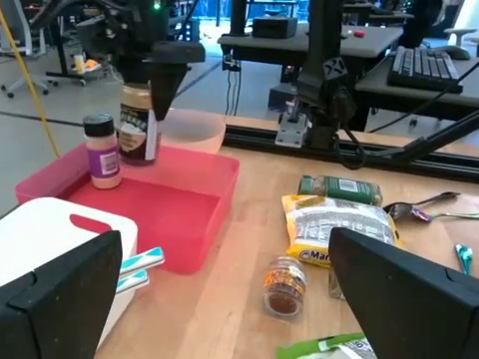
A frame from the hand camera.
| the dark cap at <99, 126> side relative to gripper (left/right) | left |
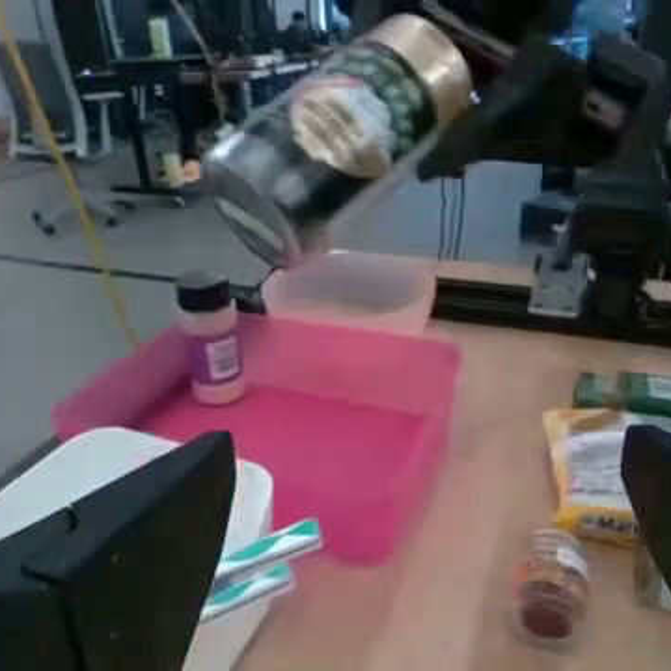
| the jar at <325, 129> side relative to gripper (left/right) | left |
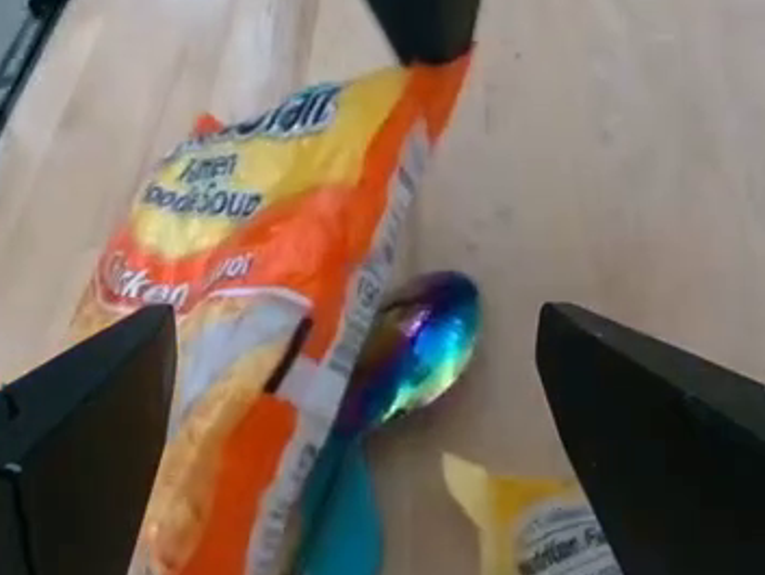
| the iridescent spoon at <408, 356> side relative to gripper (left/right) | right |
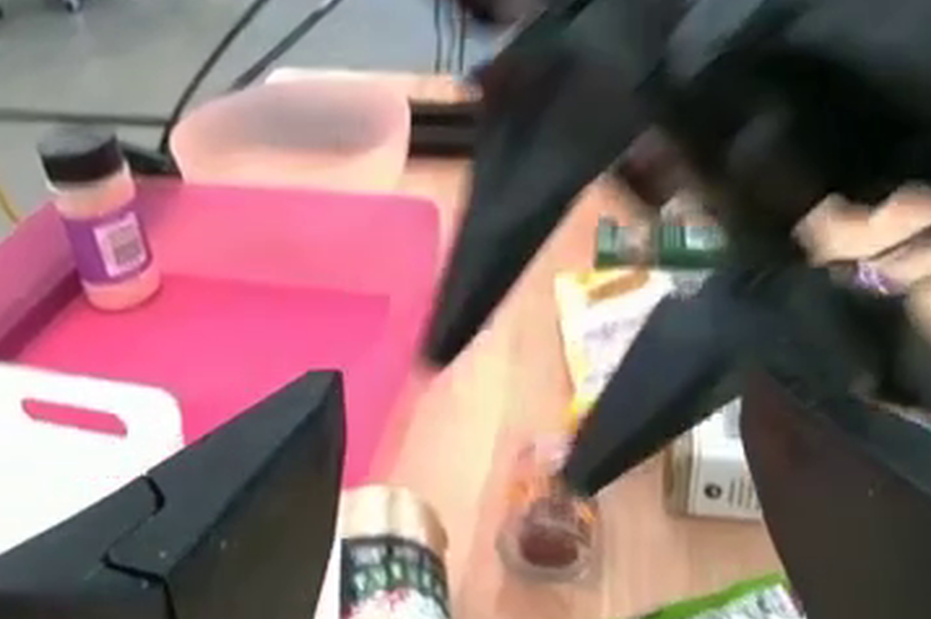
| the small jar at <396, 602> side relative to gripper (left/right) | left |
